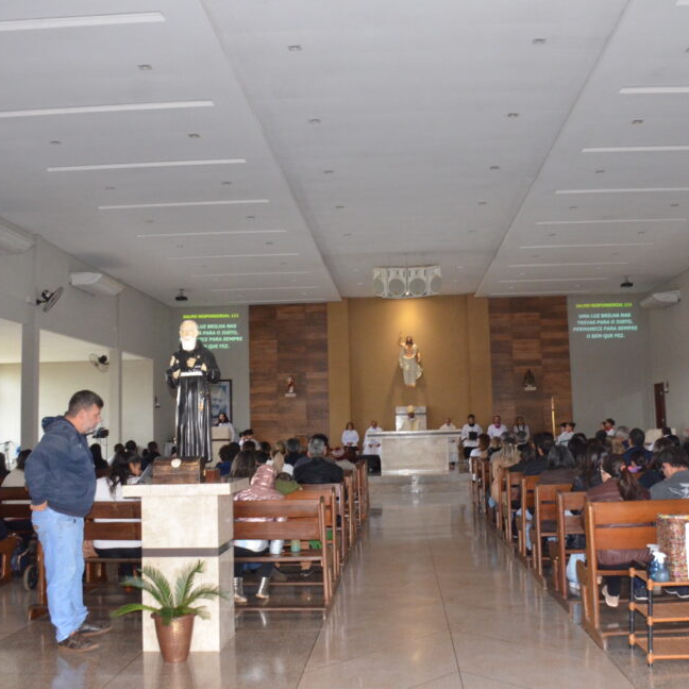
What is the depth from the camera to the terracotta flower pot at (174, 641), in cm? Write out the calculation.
Edges: (177, 616), (177, 663)
Actual size across the view ≈ 23.7 cm
Apparent size = 663 − 616 = 47 px
Focal length ≈ 850 px
Depth = focal length × actual size ÷ apparent size = 850 × 23.7 ÷ 47 = 428.6 cm
